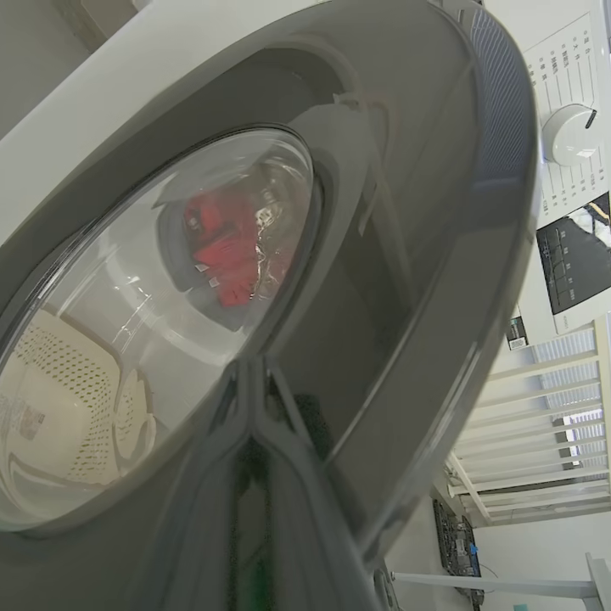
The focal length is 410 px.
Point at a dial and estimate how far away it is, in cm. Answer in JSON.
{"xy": [568, 135], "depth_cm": 35.3}
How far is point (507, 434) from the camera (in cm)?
171.5
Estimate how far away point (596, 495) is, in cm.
190.7
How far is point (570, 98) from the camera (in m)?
0.344
